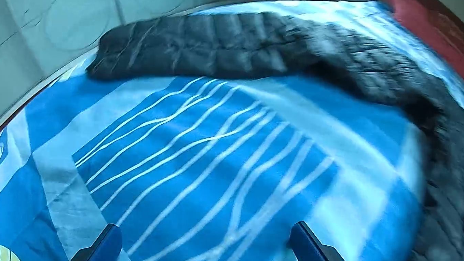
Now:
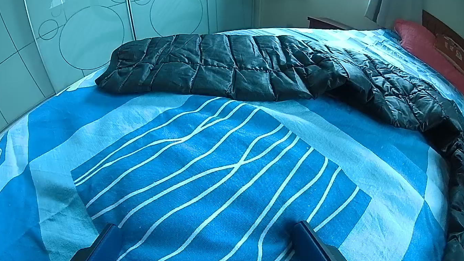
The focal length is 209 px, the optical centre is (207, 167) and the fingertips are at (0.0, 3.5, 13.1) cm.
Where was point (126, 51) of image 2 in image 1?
[112, 38]
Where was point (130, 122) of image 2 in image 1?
[121, 107]
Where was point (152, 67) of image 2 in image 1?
[138, 52]
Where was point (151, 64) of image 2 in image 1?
[136, 49]
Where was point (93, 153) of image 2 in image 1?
[90, 137]
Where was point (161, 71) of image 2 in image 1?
[146, 56]
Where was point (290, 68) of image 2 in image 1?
[270, 45]
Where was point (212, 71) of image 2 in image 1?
[194, 53]
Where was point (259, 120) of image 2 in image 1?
[238, 98]
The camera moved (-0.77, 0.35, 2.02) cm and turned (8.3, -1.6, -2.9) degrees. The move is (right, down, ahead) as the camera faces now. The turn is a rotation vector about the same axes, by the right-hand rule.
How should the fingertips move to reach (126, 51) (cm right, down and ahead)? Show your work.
Match in image 1: (112, 38)
Lens distortion: too large to triangulate
Estimated depth ≈ 21.8 cm
Right of the camera ≈ -10.1 cm
Down from the camera ≈ -14.7 cm
Offset = (right, down, depth) - fingertips = (-10.1, -14.7, 21.8) - (0.0, 3.5, 13.1) = (-10.1, -18.2, 8.7) cm
Is that point where the fingertips would close? no
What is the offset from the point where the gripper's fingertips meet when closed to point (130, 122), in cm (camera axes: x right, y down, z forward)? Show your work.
Match in image 1: (121, 107)
Lens distortion: too large to triangulate
Estimated depth ≈ 16.3 cm
Right of the camera ≈ -6.4 cm
Down from the camera ≈ -3.8 cm
Offset = (right, down, depth) - fingertips = (-6.4, -3.8, 16.3) - (0.0, 3.5, 13.1) = (-6.4, -7.3, 3.2) cm
Is that point where the fingertips would close? no
